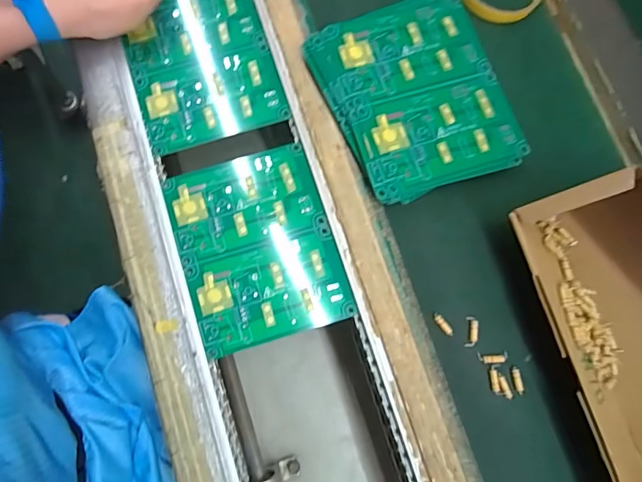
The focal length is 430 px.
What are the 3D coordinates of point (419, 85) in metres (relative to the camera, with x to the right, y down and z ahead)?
(0.084, -0.140, 0.405)

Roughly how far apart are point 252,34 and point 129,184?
0.637 ft

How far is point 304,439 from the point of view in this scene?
1.470ft

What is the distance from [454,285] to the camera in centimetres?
39.3

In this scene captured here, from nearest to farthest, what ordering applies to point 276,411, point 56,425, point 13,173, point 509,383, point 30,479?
point 30,479
point 56,425
point 509,383
point 276,411
point 13,173

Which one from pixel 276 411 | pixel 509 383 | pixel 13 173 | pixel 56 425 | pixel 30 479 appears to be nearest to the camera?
pixel 30 479

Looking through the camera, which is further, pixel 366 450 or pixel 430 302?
pixel 366 450

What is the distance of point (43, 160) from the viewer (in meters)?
1.072

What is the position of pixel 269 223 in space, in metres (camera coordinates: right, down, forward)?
(-0.050, -0.016, 0.387)

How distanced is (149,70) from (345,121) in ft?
0.650

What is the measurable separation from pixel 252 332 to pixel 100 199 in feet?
2.957

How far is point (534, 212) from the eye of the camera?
14.09 inches

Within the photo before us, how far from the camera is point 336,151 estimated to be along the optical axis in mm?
400

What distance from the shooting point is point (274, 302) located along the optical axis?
37.3 cm

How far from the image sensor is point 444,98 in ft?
1.329

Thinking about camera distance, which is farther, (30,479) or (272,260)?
(272,260)

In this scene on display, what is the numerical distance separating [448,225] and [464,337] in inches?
3.83

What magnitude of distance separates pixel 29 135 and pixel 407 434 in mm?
1235

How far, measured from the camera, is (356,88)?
1.287 feet

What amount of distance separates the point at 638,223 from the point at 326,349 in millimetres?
294

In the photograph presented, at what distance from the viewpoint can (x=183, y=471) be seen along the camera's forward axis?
1.056 feet

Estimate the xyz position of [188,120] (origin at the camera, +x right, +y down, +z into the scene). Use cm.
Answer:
(-12.9, -11.5, 39.6)

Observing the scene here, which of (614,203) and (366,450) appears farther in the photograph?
(366,450)
